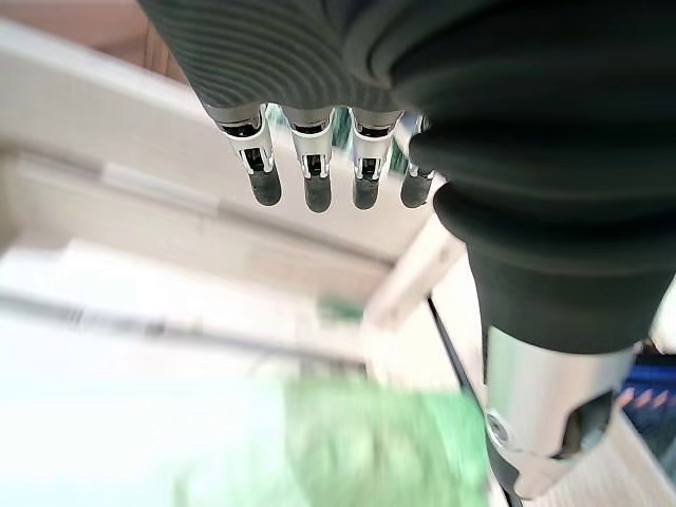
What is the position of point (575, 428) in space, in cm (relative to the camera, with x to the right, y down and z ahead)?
(5.3, 3.5, 7.6)

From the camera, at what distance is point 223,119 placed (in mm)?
114

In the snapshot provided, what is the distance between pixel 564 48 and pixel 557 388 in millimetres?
65

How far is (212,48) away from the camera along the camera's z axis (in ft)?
0.242

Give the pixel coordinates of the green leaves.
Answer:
[369, 454]

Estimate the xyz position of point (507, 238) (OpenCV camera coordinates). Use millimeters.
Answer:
(31, -7, 63)

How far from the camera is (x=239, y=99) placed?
0.095 metres

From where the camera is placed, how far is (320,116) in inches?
5.18

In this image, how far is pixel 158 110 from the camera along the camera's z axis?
240 mm

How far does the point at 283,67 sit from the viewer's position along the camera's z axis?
76 millimetres

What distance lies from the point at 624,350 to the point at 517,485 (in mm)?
49

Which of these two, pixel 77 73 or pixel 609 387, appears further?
pixel 77 73

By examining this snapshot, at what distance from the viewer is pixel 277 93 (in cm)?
8.8

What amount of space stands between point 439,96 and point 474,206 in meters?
0.022

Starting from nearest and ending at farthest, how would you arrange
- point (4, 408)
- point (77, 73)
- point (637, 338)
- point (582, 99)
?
1. point (582, 99)
2. point (637, 338)
3. point (4, 408)
4. point (77, 73)

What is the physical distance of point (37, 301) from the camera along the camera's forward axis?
0.239 meters

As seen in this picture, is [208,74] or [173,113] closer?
[208,74]

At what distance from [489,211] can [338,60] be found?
0.147 ft
